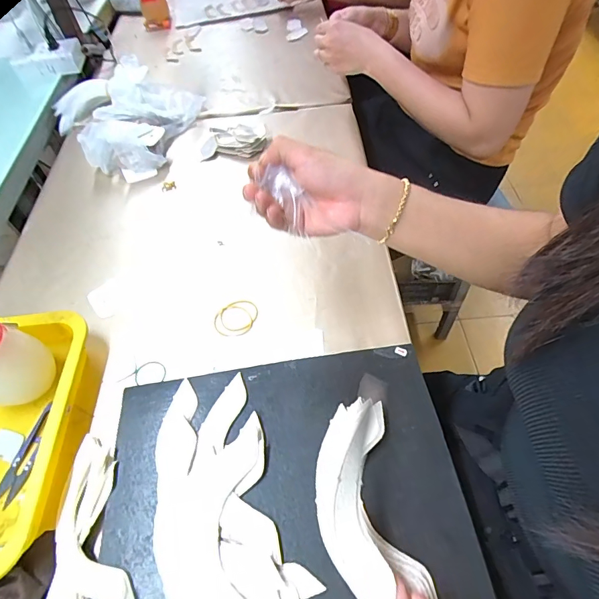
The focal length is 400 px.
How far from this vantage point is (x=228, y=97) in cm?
76.1

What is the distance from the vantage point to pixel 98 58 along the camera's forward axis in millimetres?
835

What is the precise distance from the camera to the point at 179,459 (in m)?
0.36

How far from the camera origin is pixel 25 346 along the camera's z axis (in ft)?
1.31

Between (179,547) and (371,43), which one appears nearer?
(179,547)

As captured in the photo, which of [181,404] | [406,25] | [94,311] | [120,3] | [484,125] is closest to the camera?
[181,404]

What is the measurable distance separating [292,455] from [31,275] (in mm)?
417

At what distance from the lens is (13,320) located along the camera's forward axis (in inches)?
17.35

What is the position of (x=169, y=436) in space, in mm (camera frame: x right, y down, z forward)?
(-122, 128, 373)

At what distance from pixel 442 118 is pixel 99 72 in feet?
2.37

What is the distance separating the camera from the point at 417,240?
0.36 m

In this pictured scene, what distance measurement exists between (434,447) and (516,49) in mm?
513

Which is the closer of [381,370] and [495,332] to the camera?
[381,370]

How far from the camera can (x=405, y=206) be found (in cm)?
35.1

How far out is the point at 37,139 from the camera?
910 mm

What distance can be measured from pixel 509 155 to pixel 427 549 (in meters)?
0.66

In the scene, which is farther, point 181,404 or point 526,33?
point 526,33

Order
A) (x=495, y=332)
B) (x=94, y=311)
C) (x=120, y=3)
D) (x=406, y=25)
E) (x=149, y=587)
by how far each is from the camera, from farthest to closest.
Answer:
1. (x=495, y=332)
2. (x=120, y=3)
3. (x=406, y=25)
4. (x=94, y=311)
5. (x=149, y=587)

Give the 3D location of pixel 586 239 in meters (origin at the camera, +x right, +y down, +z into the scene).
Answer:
(0.149, -0.031, 0.207)

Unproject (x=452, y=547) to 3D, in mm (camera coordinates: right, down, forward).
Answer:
(121, 196, 316)

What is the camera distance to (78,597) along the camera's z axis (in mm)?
304

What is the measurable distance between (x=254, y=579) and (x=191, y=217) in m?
0.47

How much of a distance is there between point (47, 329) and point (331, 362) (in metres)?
0.32
